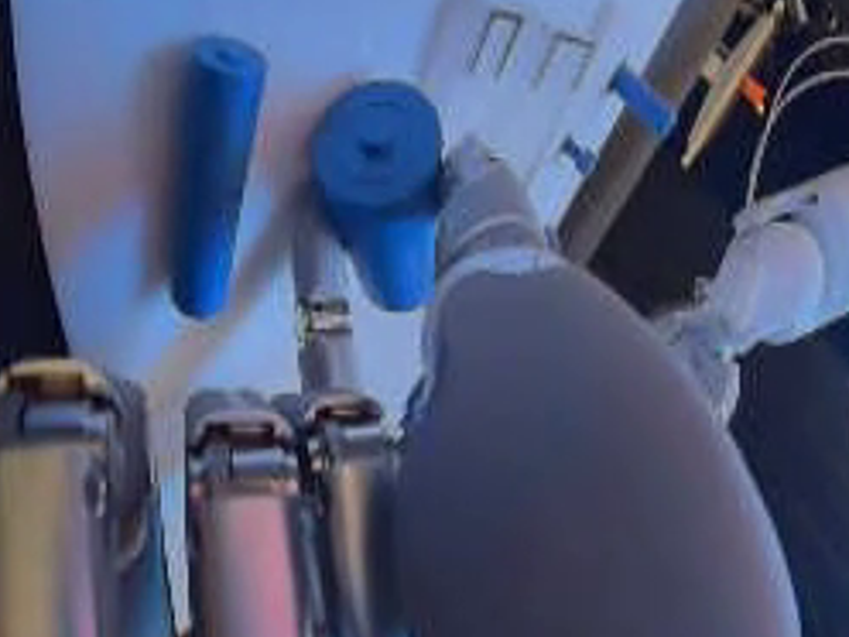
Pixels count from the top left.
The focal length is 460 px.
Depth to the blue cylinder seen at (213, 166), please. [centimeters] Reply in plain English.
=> From where the picture was taken, the blue cylinder seen at (213, 166) is about 8.1 cm away.
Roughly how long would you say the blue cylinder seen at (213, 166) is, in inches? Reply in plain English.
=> The actual length of the blue cylinder seen at (213, 166) is close to 2.0 in.
